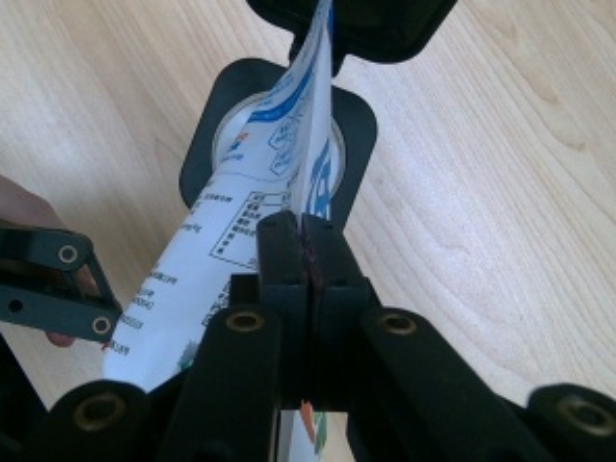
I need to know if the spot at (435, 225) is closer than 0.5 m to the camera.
Yes.

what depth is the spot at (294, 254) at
Approx. 0.088 m.

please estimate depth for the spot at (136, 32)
Approx. 0.263 m.

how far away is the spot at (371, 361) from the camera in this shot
Approx. 0.069 m.

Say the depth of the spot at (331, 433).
Approx. 0.274 m.

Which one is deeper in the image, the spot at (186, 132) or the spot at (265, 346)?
The spot at (186, 132).

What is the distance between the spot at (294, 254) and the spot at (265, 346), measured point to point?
Approx. 0.026 m.

